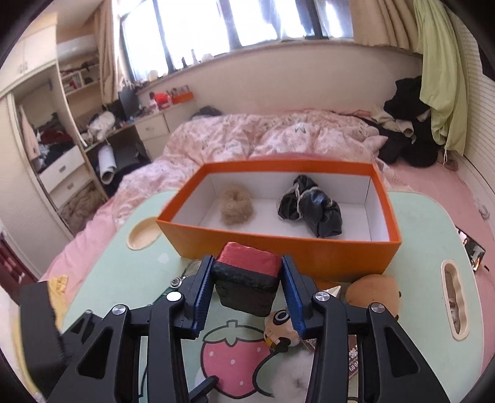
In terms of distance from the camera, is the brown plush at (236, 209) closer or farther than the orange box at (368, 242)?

farther

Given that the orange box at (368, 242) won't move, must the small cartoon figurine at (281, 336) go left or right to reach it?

right

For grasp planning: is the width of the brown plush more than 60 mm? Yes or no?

no

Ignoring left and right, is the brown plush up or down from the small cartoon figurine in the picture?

up

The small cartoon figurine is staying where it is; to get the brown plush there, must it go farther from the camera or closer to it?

closer

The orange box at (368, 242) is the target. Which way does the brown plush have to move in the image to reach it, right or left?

right

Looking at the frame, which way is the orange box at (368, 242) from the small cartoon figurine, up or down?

up

